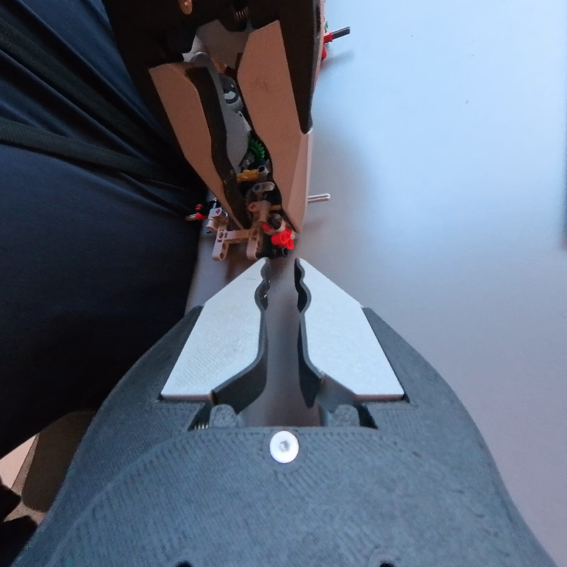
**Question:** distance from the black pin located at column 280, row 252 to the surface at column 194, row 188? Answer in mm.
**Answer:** Roughly 131 millimetres

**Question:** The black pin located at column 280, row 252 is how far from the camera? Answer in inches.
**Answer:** Roughly 6.2 inches

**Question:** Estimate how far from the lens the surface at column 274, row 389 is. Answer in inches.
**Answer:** Roughly 5.9 inches

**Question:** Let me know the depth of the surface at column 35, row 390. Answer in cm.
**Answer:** Roughly 13.5 centimetres

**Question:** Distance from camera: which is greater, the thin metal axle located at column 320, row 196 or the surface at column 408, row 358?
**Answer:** The thin metal axle located at column 320, row 196

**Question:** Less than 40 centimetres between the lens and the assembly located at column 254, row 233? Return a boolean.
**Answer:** True

